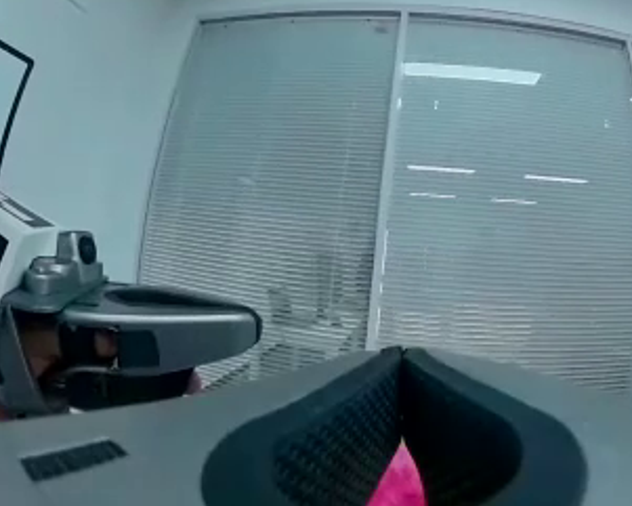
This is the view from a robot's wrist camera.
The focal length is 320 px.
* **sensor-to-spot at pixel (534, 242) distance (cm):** 95.9
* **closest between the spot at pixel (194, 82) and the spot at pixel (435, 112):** spot at pixel (435, 112)
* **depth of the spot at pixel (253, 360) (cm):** 130.6
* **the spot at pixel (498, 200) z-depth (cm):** 100.1
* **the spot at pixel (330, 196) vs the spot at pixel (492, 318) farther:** spot at pixel (330, 196)
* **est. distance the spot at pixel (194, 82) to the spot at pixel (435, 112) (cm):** 118.5
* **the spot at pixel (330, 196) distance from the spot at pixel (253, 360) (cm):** 71.7
